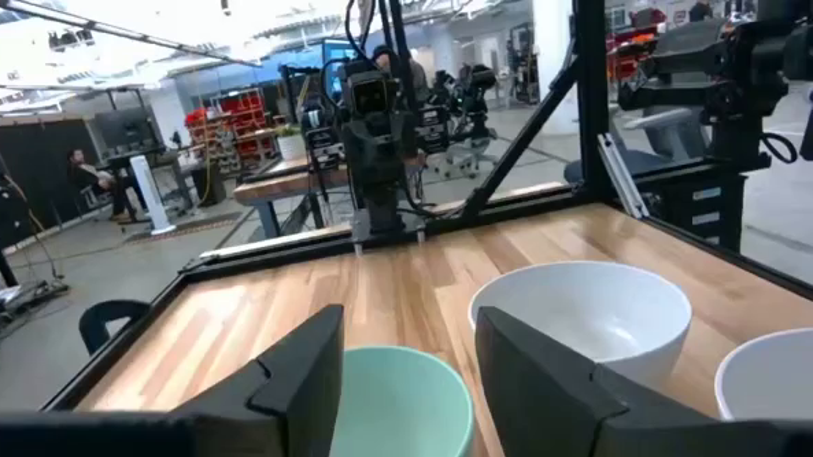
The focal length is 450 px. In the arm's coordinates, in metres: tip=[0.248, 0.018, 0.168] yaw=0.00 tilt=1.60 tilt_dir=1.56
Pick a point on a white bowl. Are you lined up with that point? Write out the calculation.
White bowl: at (603, 306)
Spot straight below the gripper: below the picture
Error right in the picture: about 0.153 m
Error up in the picture: about 0.242 m
Picture right, in the arm's axes = (cos(yaw), sin(yaw)) = (cos(0.00), sin(0.00)) = (1.000, 0.000)
Picture up, in the arm's axes = (-sin(yaw), cos(yaw)) = (0.000, 1.000)
Move = error right * picture right + error up * picture up = 0.153 * (1.000, 0.000) + 0.242 * (0.000, 1.000) = (0.153, 0.242) m
Target = tip + move = (0.248, 0.018) + (0.153, 0.242) = (0.401, 0.260) m
Length of the move = sqrt(0.153^2 + 0.242^2) = 0.286 m
Lined up (within 0.02 m)? 0.286 >= 0.02, so no
